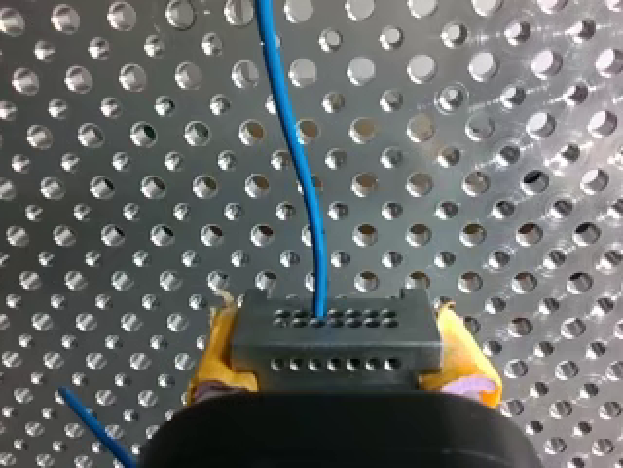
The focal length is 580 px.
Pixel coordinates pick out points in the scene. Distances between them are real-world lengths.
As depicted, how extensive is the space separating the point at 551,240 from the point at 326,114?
0.096m

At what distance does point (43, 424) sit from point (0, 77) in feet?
0.529

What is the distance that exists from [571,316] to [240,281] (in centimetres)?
13.2

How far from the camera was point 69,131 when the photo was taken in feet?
0.723

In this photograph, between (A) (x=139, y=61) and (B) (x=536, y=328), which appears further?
(B) (x=536, y=328)

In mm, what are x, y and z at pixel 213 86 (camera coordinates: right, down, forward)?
(-34, -51, 208)

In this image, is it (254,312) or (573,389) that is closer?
(254,312)

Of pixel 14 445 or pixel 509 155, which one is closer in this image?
pixel 509 155

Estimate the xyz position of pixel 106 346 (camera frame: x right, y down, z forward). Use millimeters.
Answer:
(-90, 49, 258)

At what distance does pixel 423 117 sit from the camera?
204mm

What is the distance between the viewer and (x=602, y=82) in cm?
19.3

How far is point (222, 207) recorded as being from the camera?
8.88 inches

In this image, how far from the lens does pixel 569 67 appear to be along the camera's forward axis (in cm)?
19.2

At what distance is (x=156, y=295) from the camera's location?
245 mm

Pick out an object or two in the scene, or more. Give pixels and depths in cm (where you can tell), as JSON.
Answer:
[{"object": "connector", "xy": [335, 334], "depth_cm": 11.6}, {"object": "cable", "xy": [300, 166]}, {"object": "table", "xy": [542, 195], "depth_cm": 21.0}]

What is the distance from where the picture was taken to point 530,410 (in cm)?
24.7

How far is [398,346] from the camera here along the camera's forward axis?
0.367 ft

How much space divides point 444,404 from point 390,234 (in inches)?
5.66
